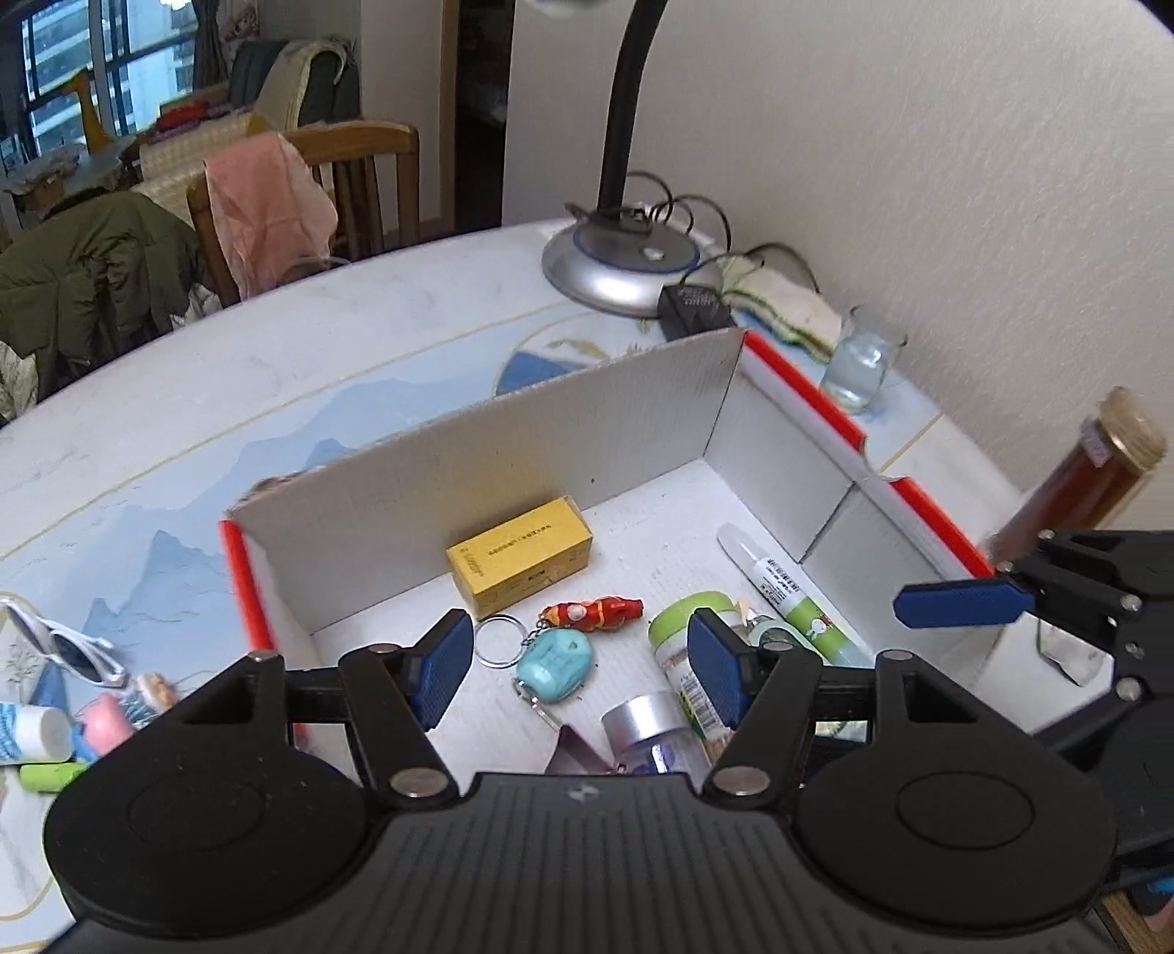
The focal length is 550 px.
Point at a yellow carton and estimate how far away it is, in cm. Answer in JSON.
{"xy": [511, 561], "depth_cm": 26.8}
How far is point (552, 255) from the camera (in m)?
0.503
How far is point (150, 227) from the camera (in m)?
0.705
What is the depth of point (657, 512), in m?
0.337
